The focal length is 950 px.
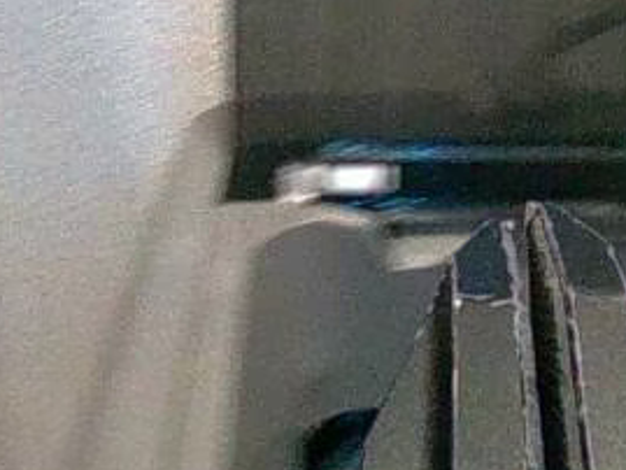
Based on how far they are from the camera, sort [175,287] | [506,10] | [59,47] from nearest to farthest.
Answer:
[175,287] → [506,10] → [59,47]

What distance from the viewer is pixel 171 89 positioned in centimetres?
59.5

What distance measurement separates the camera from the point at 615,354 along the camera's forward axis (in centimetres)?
7.9

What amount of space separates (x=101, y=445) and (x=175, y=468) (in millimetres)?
23

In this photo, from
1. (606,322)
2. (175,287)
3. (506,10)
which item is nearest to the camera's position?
(606,322)

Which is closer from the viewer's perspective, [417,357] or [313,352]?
[417,357]

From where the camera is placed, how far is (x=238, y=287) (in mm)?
335

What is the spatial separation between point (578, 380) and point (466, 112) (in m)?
0.351

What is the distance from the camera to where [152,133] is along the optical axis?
606 millimetres

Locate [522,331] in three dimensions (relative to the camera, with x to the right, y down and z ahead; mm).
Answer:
(19, 9, 86)

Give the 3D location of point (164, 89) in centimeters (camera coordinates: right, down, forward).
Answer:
(-9.2, -9.1, 59.5)

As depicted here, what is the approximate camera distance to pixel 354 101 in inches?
16.23

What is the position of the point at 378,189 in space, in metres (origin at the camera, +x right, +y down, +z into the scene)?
(0.028, -0.020, 0.402)

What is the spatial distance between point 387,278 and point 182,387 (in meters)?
0.127

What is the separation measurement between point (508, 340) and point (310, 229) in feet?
0.960

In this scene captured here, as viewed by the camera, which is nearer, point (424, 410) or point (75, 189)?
point (424, 410)

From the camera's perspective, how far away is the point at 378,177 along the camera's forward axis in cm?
40.2

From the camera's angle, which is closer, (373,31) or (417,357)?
(417,357)

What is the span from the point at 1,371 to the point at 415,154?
1.046ft

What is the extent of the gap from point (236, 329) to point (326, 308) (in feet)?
0.243

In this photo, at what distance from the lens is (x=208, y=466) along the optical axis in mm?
258

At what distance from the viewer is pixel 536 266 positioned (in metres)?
0.092

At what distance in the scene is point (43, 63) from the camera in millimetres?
581
